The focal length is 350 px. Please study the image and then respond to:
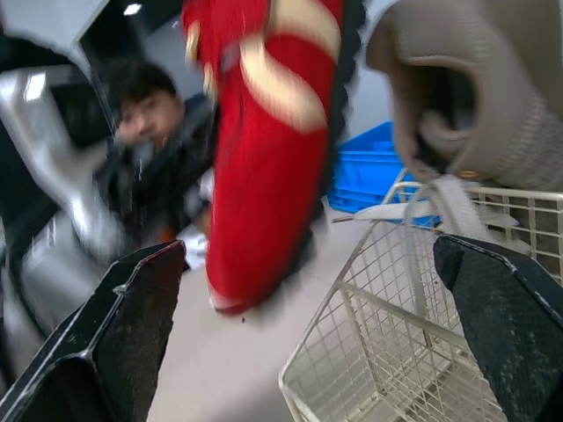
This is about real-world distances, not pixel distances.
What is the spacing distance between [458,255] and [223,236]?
7.0cm

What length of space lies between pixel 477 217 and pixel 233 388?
1.040 feet

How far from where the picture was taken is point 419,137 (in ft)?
0.67

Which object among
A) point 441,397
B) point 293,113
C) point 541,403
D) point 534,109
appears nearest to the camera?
point 541,403

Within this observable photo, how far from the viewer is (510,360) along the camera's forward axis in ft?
0.23

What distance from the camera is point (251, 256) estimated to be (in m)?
0.11

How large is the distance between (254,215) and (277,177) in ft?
0.05

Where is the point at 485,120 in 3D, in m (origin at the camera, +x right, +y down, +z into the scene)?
(0.097, -0.044, 0.161)

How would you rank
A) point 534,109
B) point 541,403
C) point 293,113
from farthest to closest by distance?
1. point 534,109
2. point 293,113
3. point 541,403

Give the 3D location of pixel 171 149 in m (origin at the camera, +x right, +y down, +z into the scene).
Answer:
(-0.052, -0.030, 0.165)

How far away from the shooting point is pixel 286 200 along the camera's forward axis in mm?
110

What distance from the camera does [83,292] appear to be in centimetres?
20.1

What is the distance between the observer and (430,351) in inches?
10.96

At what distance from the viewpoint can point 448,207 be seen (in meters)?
0.17

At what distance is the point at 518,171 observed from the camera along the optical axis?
0.17 meters

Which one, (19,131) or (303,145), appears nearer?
(303,145)

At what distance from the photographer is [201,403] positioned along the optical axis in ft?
1.22

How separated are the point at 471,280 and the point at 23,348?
0.785 ft

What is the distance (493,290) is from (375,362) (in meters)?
0.29

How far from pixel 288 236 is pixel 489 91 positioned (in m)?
0.12

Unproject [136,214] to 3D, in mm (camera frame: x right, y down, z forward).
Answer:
(-71, 1, 170)

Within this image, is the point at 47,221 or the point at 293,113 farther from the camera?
the point at 47,221

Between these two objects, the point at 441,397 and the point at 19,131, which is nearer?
the point at 19,131
